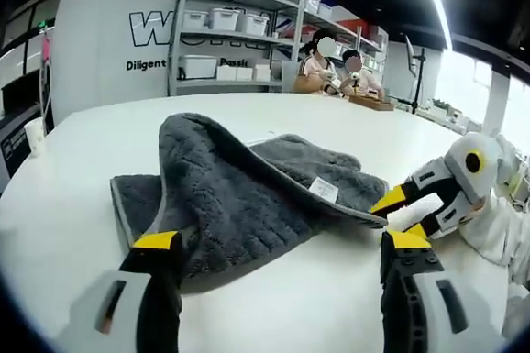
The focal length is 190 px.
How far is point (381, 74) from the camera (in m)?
4.313
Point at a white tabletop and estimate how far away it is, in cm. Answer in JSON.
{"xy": [286, 314], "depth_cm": 10.8}
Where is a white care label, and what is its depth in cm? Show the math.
Location: (324, 188)
Opposite edges: (311, 182), (337, 197)
Size in pixels = √((337 − 311)² + (197 − 182)²) = 30 px
Real size ≈ 3.3 cm
Depth = focal length × real size / size in pixels = 190 × 3.3 / 30 = 20.9 cm
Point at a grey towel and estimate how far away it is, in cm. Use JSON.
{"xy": [249, 201], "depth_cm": 18.5}
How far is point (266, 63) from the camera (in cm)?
258.5
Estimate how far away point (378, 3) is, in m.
2.824
